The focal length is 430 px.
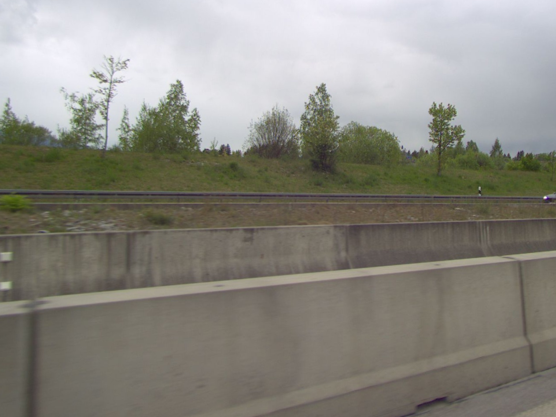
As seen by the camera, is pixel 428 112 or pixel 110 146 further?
pixel 428 112

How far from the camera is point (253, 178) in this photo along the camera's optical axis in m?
28.7

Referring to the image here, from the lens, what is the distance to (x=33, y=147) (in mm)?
25640

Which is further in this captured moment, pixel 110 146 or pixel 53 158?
pixel 110 146

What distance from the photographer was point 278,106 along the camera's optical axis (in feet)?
118

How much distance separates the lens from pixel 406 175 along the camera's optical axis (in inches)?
1496

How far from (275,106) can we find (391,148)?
13656mm

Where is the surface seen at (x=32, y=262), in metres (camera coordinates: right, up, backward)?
(-2.83, -0.60, -5.26)

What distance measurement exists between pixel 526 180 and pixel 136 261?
54297 mm

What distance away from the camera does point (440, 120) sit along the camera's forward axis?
129 ft

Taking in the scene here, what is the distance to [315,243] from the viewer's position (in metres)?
7.07

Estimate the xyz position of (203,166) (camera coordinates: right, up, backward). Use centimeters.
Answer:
(-490, 268, -2902)

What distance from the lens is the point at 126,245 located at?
5.73 metres

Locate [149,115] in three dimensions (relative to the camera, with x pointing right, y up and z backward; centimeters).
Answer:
(-916, 644, -3168)

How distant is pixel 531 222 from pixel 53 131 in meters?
28.9

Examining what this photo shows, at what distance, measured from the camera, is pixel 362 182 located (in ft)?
106

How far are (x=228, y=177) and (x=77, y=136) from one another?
10635 millimetres

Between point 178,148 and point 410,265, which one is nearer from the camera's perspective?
point 410,265

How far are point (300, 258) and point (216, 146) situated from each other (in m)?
31.1

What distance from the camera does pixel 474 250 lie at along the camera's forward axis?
8.71 metres

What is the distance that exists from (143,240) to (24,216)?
1815 millimetres

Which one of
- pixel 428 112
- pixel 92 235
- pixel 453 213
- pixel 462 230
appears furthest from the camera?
pixel 428 112

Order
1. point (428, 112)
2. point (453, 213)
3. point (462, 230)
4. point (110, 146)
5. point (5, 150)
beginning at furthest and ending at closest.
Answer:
point (428, 112) → point (110, 146) → point (5, 150) → point (453, 213) → point (462, 230)
